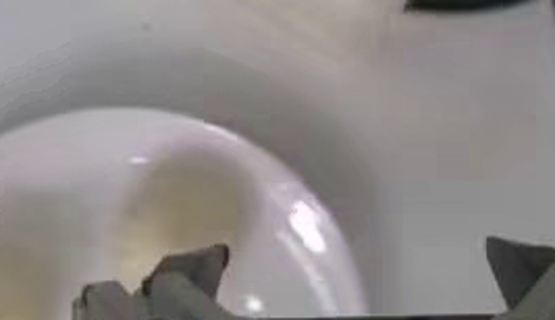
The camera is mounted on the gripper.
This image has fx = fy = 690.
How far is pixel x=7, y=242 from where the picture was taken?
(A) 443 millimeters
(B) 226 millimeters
(A) 443 millimeters
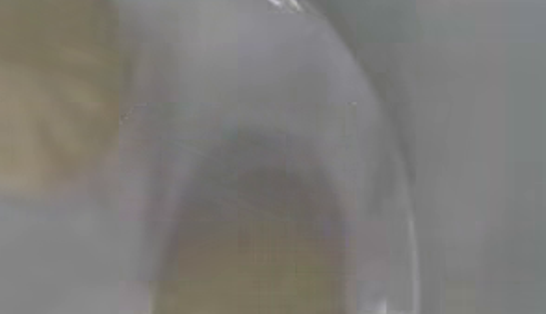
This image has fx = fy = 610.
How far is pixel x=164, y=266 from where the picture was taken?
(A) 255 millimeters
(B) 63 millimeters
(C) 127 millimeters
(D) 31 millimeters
(A) 255 millimeters
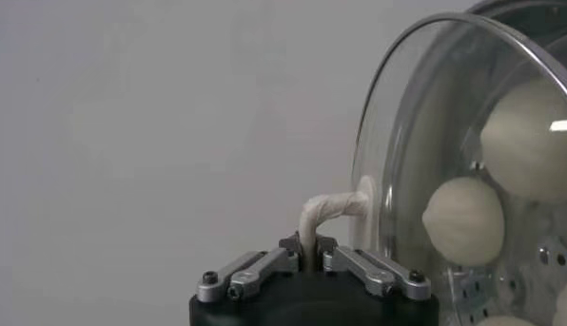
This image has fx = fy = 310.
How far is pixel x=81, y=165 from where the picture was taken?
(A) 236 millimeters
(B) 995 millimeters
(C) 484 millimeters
(C) 484 millimeters
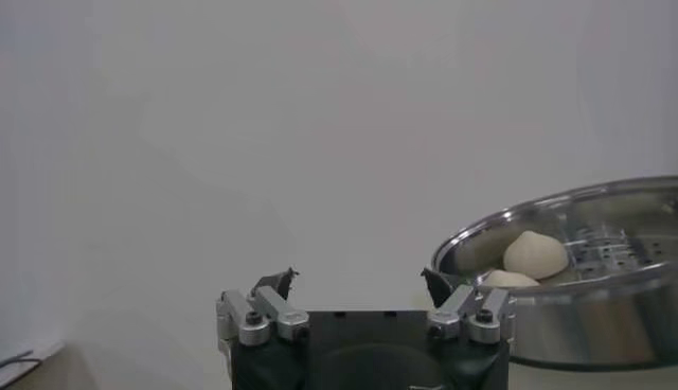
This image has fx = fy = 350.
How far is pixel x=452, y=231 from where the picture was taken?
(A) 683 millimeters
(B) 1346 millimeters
(A) 683 millimeters
